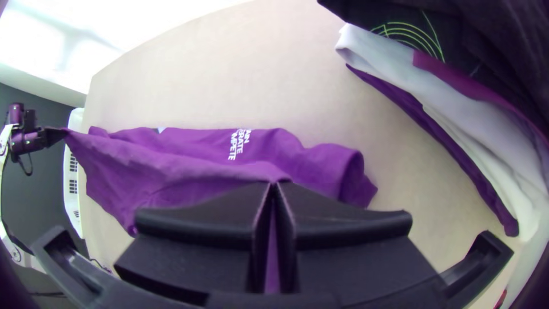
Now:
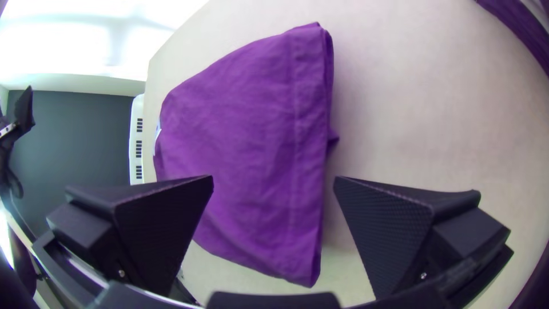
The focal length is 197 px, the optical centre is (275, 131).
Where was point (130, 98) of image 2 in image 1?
[68, 107]
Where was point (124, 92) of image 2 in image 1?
[62, 100]
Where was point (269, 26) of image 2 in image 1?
[194, 78]
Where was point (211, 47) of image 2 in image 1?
[149, 83]
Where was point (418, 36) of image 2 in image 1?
[296, 101]
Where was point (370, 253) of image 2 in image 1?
on the gripper
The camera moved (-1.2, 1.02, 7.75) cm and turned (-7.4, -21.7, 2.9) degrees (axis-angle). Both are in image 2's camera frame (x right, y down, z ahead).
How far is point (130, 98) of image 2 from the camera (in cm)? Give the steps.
Same point in image 1: (68, 107)
Lens distortion: too large to triangulate
Estimated depth ≈ 129.3 cm
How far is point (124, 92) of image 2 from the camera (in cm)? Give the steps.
Same point in image 1: (62, 100)
Lens distortion: too large to triangulate
Estimated depth ≈ 115.8 cm
